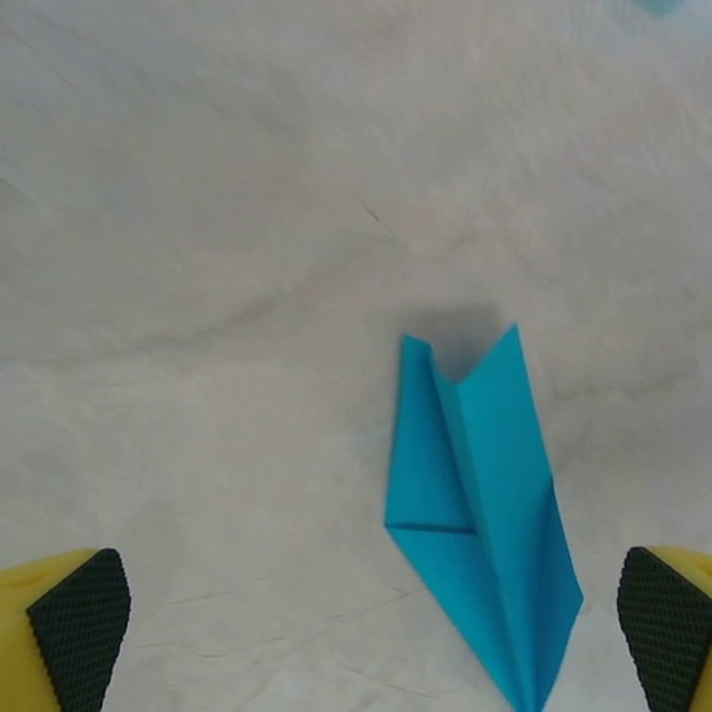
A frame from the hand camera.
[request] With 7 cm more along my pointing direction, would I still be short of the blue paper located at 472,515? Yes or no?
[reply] Yes
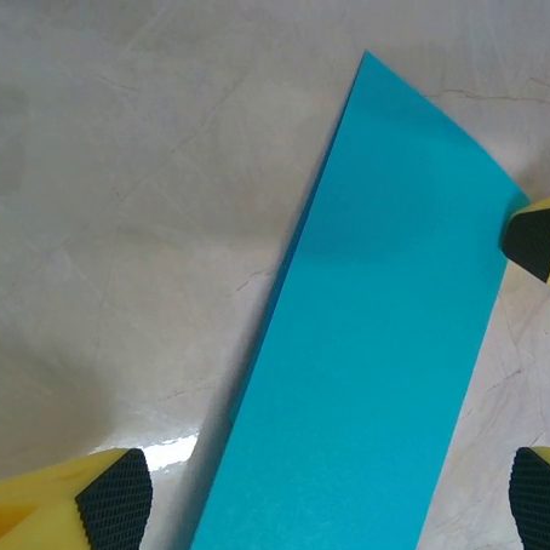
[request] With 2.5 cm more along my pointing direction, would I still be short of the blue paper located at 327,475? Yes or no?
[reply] Yes
